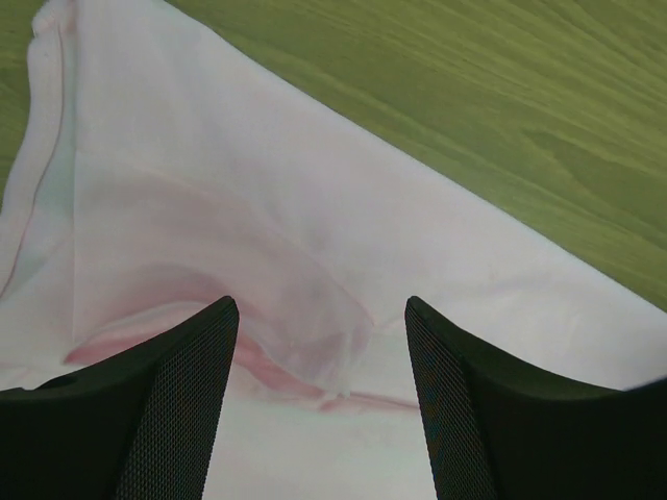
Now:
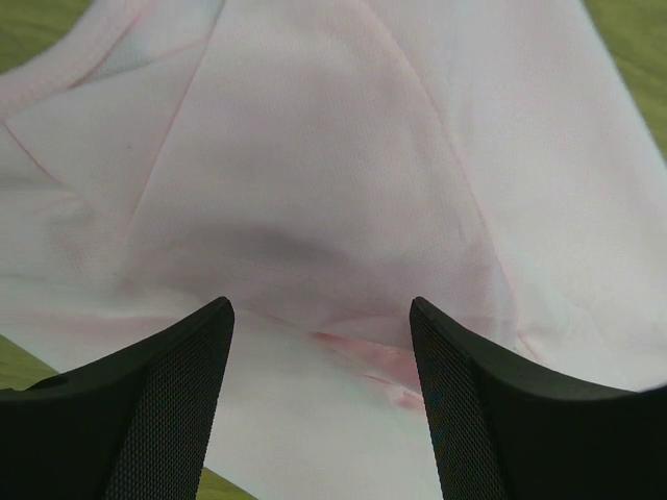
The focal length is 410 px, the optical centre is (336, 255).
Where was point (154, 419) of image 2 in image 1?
on the gripper
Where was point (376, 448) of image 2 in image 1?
[358, 285]
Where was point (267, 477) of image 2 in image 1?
[268, 303]
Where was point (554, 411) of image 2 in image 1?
on the gripper
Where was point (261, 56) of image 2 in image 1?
out of view
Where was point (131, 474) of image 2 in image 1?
on the gripper
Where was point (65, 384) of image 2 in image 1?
on the gripper
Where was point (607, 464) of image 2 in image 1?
on the gripper
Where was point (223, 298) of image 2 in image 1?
on the gripper
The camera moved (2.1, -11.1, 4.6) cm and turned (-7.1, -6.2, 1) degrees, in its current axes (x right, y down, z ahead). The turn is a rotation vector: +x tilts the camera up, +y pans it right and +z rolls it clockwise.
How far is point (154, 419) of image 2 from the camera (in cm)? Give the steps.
Match in image 1: it moves with the camera, so can't triangulate
Estimated depth ≈ 8.8 cm
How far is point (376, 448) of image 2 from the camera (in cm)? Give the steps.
Match in image 1: (358, 285)
Lens distortion: small
Corrected for the turn = (358, 285) rotated by (7.1, 6.2, -1) degrees = (403, 233)
Shift in y = 233 − 448 = -215 px
Pixels from centre = 233 − 255 = -22 px
Depth = (focal length × move down − pixels from centre × move ahead) / shift = (410 × (-11.1) − (-22) × 4.6) / (-215) = (-4551 − (-101.2)) / (-215) = -4449.8 / (-215) = 20.7 cm
